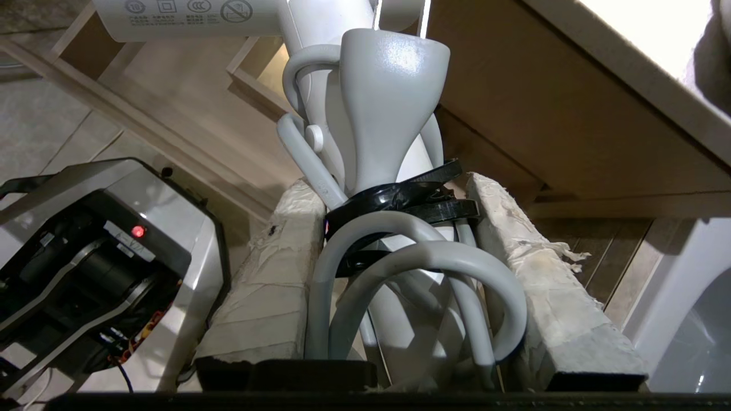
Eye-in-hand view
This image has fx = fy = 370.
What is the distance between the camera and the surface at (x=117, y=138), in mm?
It's about 1002 millimetres away.
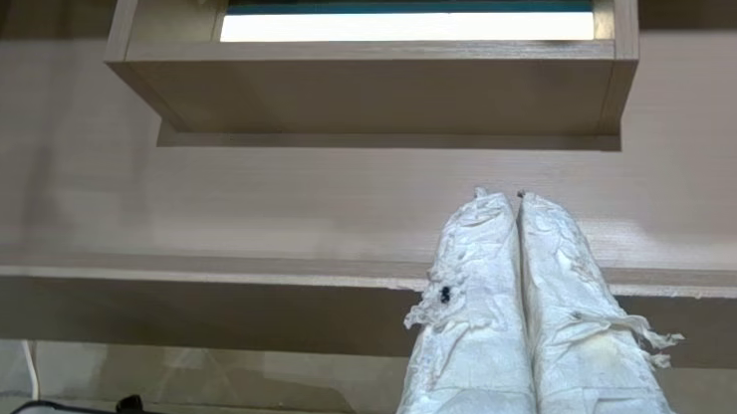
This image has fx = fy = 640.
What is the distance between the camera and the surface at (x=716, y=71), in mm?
It's about 548 millimetres away.
